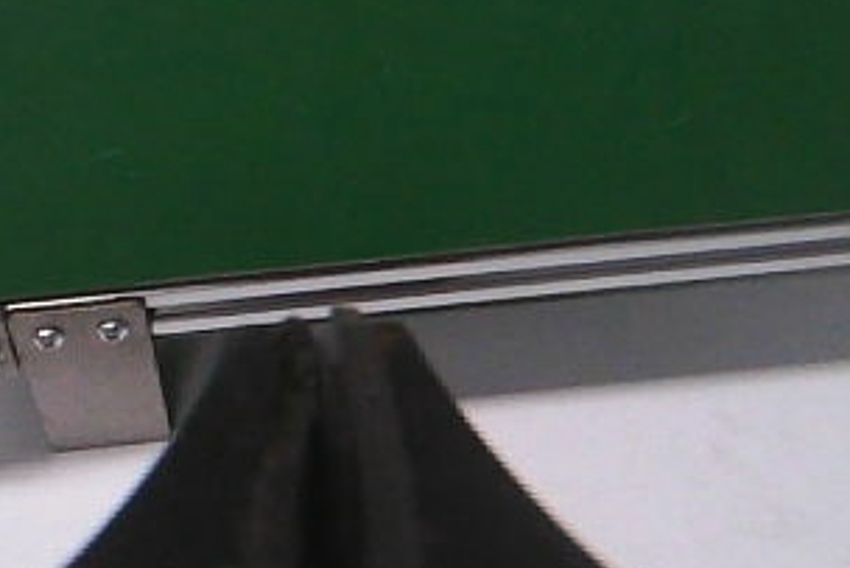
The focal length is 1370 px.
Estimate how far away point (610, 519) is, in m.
0.367
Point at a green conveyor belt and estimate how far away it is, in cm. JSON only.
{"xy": [415, 62], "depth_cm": 37.9}
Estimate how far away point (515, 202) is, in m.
0.346
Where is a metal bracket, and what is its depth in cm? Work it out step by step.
Location: (85, 359)
Opposite edges: (30, 383), (153, 358)
Size in the image = √((153 - 30)² + (383 - 358)²) = 126 px
Real size ≈ 3.3 cm
Depth = focal length · real size / size in the image = 1370 · 3.3 / 126 = 35.9 cm
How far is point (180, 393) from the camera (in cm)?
39.1
